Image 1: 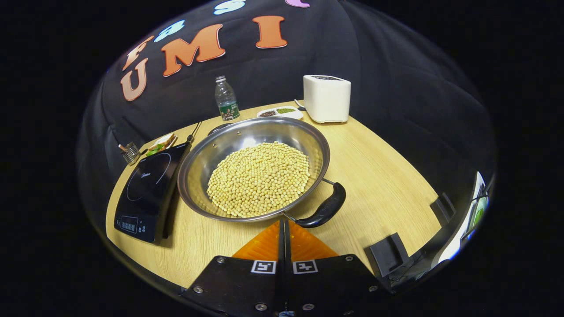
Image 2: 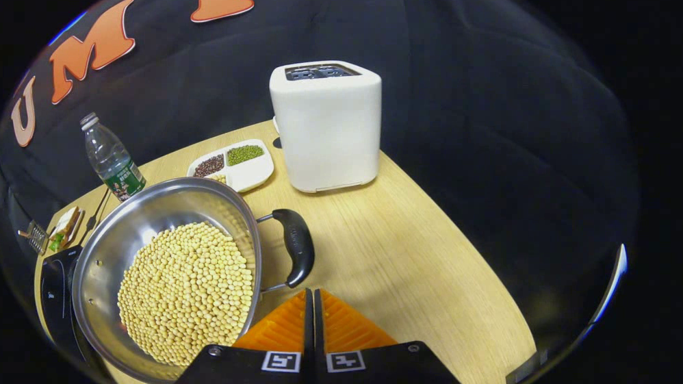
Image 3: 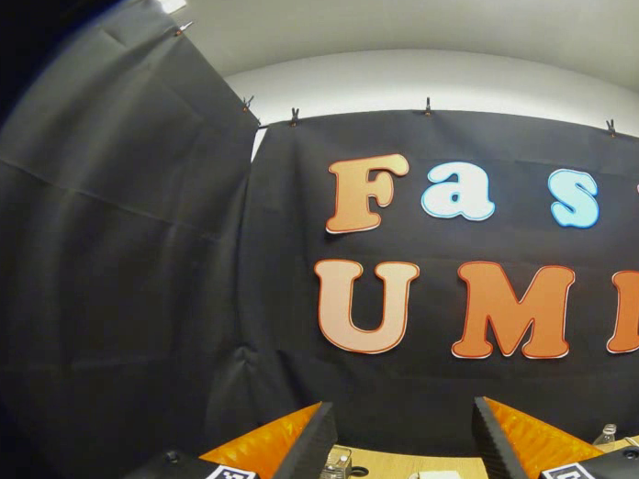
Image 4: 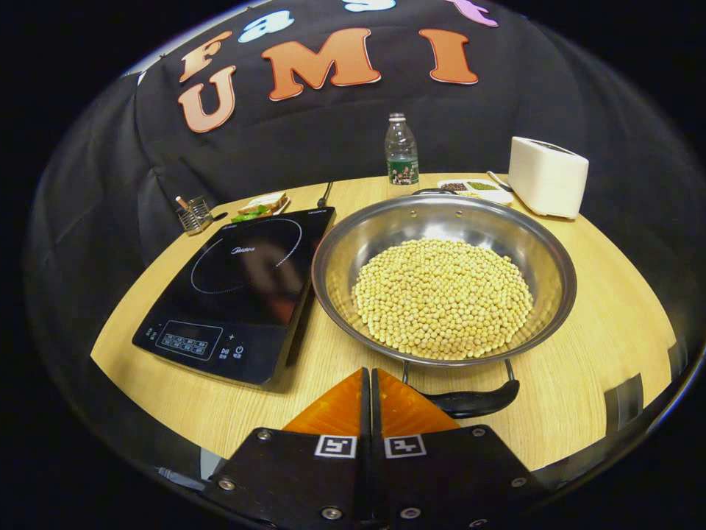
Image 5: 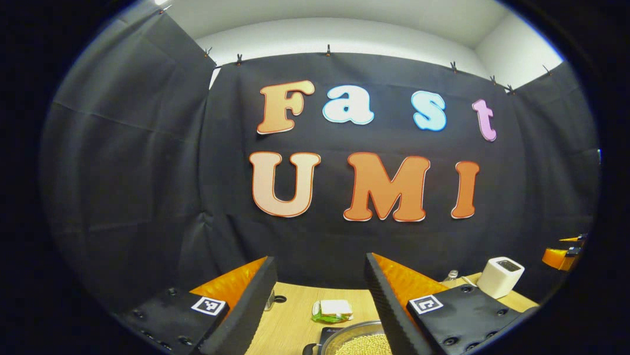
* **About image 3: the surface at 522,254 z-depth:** 71 cm
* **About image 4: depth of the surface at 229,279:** 28 cm
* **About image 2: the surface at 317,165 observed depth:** 26 cm
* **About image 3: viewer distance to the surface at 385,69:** 146 cm
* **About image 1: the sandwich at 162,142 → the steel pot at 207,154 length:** 39 cm
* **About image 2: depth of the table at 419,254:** 22 cm
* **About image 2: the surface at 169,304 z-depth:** 16 cm
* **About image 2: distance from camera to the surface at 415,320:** 17 cm
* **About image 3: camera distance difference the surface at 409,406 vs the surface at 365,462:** 11 cm
